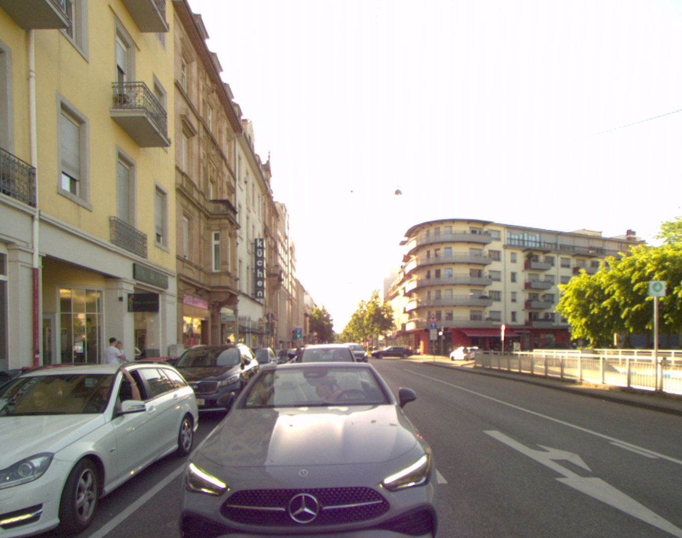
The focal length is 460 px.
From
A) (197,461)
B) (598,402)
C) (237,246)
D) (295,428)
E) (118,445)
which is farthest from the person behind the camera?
(237,246)

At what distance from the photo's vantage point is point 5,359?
30.7 ft

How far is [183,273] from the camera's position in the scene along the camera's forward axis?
2019 cm

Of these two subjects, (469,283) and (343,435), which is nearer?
(343,435)

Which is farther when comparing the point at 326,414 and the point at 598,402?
the point at 598,402

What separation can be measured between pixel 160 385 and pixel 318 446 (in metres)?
3.66

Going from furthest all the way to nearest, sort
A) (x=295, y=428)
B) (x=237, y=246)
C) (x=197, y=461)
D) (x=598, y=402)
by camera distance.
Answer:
(x=237, y=246) > (x=598, y=402) > (x=295, y=428) > (x=197, y=461)

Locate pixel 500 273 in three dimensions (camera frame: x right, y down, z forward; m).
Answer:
(22.32, 0.85, 65.04)

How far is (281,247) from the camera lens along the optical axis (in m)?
57.5

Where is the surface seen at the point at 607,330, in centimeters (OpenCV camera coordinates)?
(1812, 426, 3089)

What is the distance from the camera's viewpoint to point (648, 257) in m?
28.1

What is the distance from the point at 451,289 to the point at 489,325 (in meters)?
7.02

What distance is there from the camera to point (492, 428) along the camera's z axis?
8.53 meters

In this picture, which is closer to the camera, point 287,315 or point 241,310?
point 241,310

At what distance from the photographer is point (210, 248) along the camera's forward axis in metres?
24.3

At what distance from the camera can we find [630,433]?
816 centimetres

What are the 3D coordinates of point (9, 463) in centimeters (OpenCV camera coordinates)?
(-266, 155, 344)

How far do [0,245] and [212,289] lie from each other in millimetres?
14325

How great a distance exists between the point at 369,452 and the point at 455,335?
60.2m

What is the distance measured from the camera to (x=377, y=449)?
10.6 ft

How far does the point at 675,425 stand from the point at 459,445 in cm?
546

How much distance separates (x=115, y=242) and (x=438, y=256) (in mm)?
51436

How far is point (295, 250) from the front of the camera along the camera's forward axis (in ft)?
257
